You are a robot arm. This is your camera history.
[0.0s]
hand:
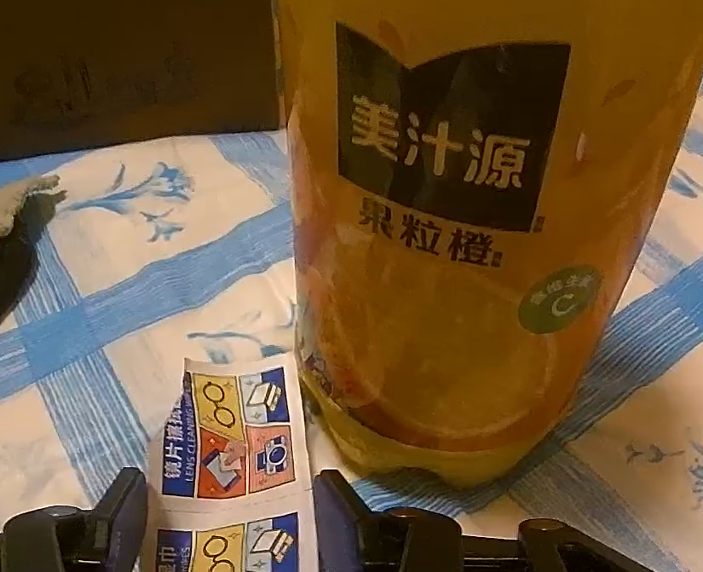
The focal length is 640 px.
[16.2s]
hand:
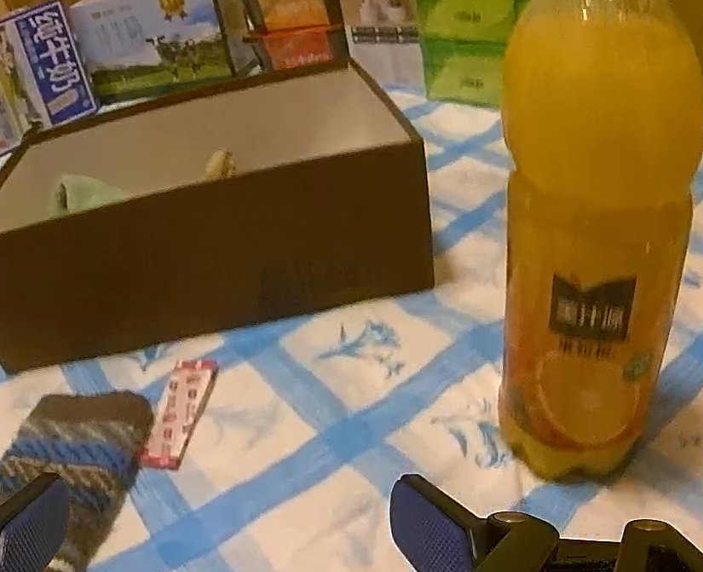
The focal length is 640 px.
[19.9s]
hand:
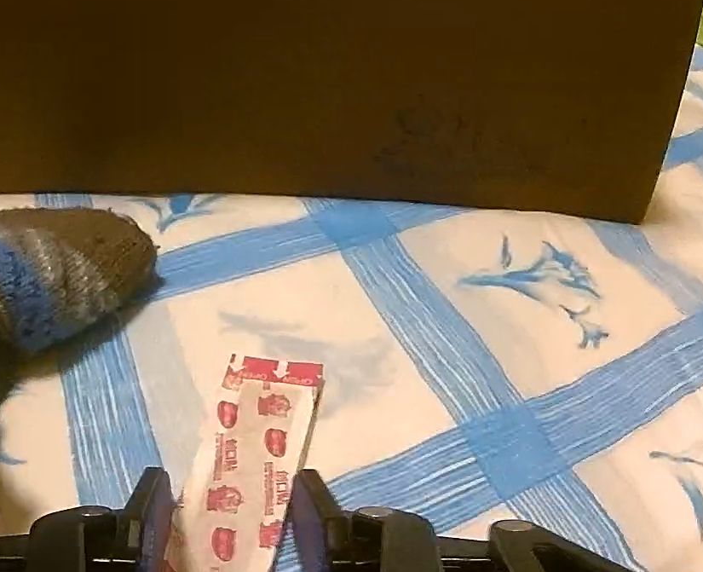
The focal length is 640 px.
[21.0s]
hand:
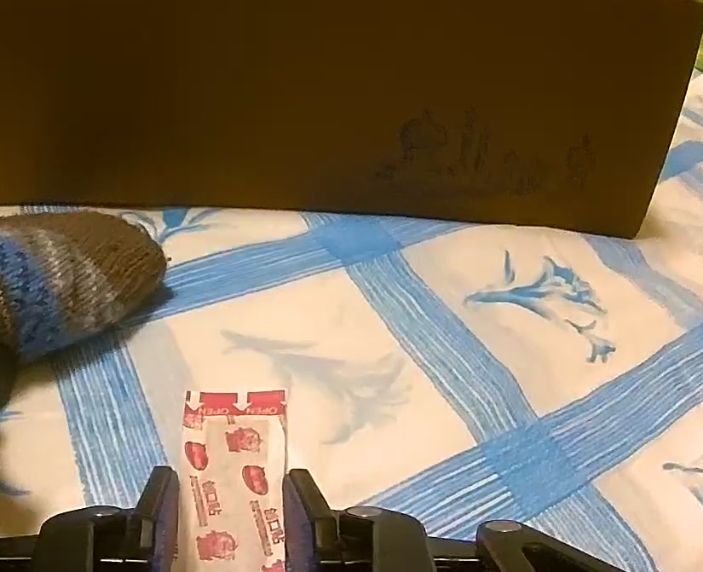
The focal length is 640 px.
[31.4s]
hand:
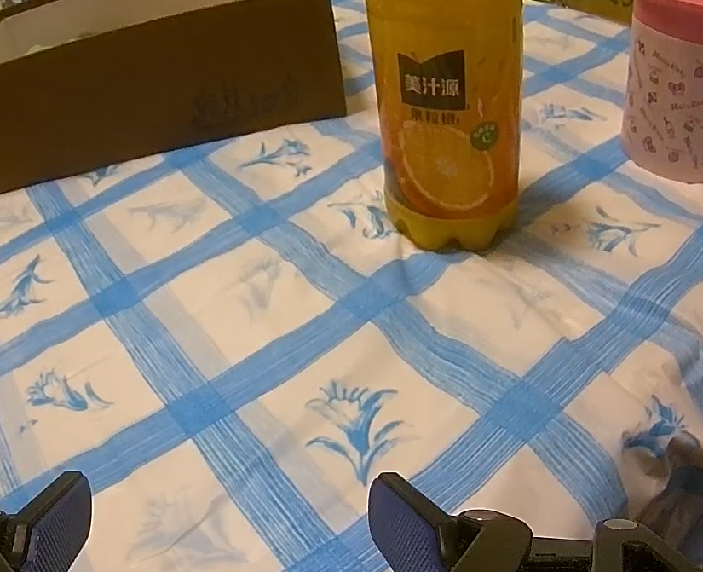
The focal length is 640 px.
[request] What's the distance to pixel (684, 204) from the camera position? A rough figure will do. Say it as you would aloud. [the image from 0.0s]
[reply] eleven inches
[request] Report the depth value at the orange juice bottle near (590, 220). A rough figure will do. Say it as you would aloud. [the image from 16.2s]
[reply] nine inches
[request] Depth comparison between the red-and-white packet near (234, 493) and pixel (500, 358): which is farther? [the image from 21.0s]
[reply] pixel (500, 358)
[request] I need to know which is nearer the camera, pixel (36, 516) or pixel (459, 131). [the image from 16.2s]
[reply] pixel (36, 516)
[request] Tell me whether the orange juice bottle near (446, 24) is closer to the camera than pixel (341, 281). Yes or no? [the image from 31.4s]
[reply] yes
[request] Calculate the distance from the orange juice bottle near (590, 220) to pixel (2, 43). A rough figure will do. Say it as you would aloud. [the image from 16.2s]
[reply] thirty-nine inches
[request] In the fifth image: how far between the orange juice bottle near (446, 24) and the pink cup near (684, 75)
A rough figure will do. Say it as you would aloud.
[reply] eight inches
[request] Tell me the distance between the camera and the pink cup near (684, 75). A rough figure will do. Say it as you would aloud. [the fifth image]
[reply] fifteen inches
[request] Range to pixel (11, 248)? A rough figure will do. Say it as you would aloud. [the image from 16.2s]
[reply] fifteen inches
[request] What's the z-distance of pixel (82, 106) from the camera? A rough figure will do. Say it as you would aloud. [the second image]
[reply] forty inches
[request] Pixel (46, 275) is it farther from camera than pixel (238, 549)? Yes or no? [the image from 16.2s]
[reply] yes
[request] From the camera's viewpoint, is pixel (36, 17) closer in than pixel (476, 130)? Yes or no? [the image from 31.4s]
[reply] no
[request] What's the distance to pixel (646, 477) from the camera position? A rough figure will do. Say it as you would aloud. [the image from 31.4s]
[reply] eleven inches
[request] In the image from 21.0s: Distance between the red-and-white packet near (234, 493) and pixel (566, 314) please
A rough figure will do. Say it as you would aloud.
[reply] six inches
